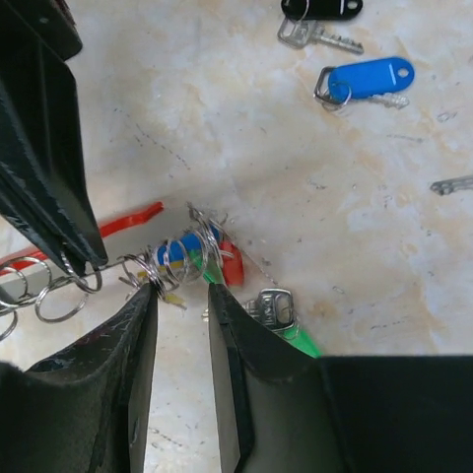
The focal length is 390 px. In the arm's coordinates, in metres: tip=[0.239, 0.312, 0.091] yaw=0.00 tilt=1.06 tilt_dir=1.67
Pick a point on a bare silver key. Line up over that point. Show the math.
Bare silver key: pixel (297, 34)
Where the gripper would land: (211, 297)
Error right in the picture ≈ 0.056 m
Error up in the picture ≈ 0.161 m
Picture right, in the arm's axes = (cos(yaw), sin(yaw)) = (cos(0.00), sin(0.00)) = (1.000, 0.000)
Picture up, in the arm's axes = (-sin(yaw), cos(yaw)) = (0.000, 1.000)
Move = error right · picture right + error up · picture up = 0.056 · (1.000, 0.000) + 0.161 · (0.000, 1.000) = (0.056, 0.161) m
New position = tip + move = (0.239, 0.312) + (0.056, 0.161) = (0.295, 0.473) m
Length of the move = √(0.056² + 0.161²) = 0.170 m
Lined up already (within 0.02 m)? 0.170 ≥ 0.02, so no
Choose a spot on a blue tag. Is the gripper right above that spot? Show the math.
Blue tag: pixel (360, 81)
Where the gripper would land: (211, 297)
Error right in the picture ≈ 0.089 m
Error up in the picture ≈ 0.124 m
Picture right, in the arm's axes = (cos(yaw), sin(yaw)) = (cos(0.00), sin(0.00)) = (1.000, 0.000)
Picture up, in the arm's axes = (-sin(yaw), cos(yaw)) = (0.000, 1.000)
Move = error right · picture right + error up · picture up = 0.089 · (1.000, 0.000) + 0.124 · (0.000, 1.000) = (0.089, 0.124) m
New position = tip + move = (0.239, 0.312) + (0.089, 0.124) = (0.328, 0.436) m
Length of the move = √(0.089² + 0.124²) = 0.153 m
Lined up (within 0.02 m)? 0.153 ≥ 0.02, so no
